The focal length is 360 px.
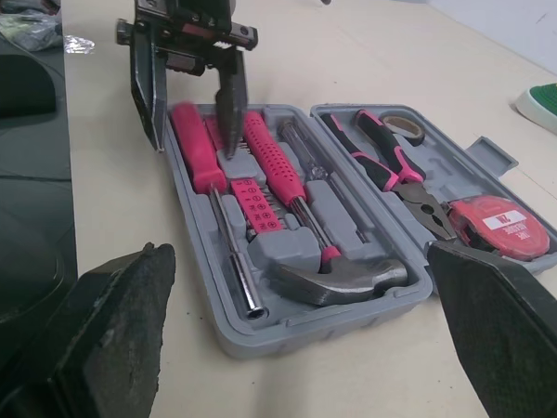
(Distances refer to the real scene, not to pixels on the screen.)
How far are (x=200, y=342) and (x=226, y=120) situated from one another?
0.14 meters

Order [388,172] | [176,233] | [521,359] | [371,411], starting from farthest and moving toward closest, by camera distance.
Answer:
[388,172], [176,233], [371,411], [521,359]

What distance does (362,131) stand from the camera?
0.31 m

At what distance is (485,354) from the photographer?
7.2cm

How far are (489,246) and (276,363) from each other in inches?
6.08

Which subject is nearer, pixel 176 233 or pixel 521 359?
pixel 521 359

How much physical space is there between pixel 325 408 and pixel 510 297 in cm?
11.6

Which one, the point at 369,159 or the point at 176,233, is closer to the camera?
the point at 176,233

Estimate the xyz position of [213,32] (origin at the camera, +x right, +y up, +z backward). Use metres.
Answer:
(-0.039, 0.107, -0.223)

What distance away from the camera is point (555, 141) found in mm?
423

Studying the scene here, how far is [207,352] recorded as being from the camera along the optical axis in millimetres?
162

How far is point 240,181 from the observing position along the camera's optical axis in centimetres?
22.6

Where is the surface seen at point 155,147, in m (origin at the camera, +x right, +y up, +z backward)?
(-0.073, 0.036, -0.217)

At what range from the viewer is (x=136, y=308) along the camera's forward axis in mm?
71

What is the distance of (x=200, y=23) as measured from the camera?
21.4 centimetres

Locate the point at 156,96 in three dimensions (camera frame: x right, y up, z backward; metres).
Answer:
(-0.070, 0.064, -0.210)

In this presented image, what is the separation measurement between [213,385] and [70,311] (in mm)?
109

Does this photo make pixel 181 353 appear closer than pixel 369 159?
Yes

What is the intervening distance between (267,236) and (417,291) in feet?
0.27

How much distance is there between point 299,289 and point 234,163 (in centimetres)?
9.8

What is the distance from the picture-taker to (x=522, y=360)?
0.06 metres

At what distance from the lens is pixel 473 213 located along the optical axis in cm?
24.4

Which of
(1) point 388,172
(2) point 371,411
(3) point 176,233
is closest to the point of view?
(2) point 371,411
